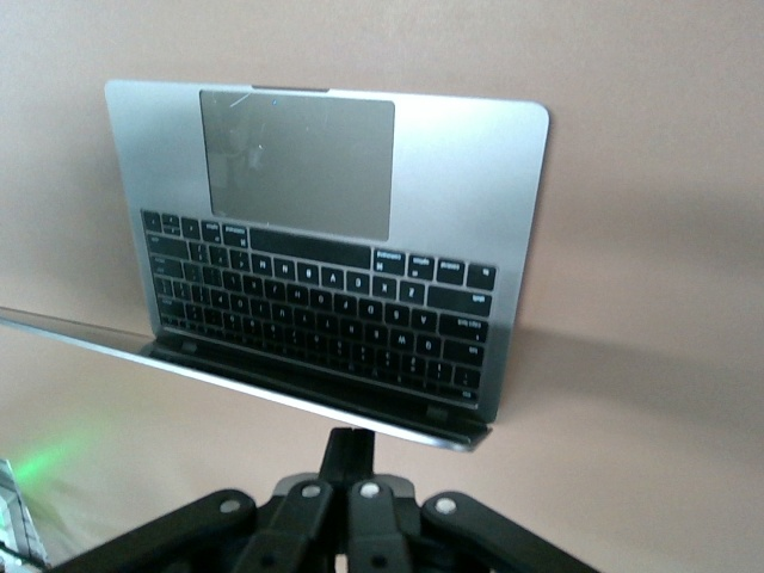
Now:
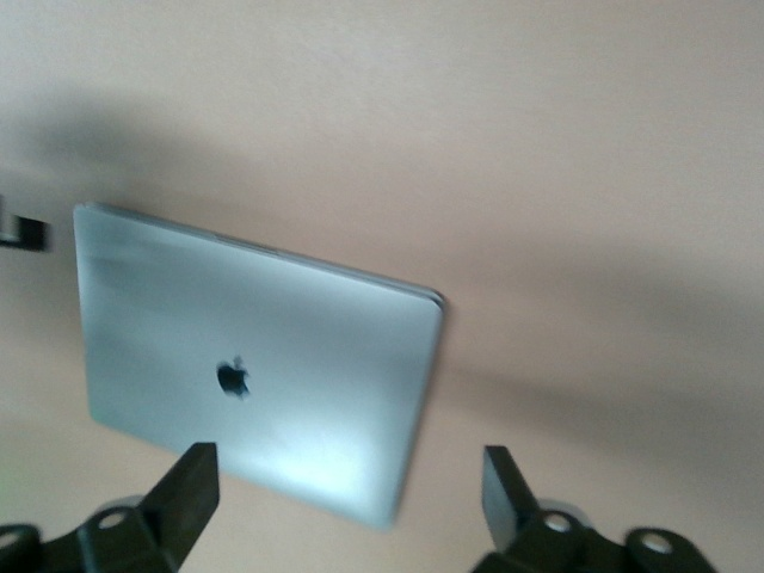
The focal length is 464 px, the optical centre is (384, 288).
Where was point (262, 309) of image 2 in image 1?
[317, 169]
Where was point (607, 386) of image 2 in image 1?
out of view
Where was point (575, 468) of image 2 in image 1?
[740, 320]
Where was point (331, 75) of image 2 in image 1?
out of view
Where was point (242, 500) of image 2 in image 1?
hidden
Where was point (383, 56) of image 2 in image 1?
out of view
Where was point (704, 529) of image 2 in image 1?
out of view
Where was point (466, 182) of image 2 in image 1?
out of view
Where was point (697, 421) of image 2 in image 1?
out of view
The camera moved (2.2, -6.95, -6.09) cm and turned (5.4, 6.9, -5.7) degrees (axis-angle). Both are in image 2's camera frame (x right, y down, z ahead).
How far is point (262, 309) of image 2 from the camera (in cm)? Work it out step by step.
Same point in image 1: (317, 169)
Lens distortion: small
Without the rotation = (317, 169) rotated by (-5.4, -6.9, 5.7) degrees = (271, 204)
Disparity in y = 204 - 309 = -105 px
Pixels from centre = 204 - 288 = -84 px
Depth = (focal length * move down - pixels from centre * move ahead) / disparity = (464 * (-6.95) - (-84) * (-6.09)) / (-105) = (-3224.8 - 511.56) / (-105) = -3736.36 / (-105) = 35.6 cm
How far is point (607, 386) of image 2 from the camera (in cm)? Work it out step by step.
Same point in image 1: out of view, so can't triangulate
Depth ≈ 30.7 cm
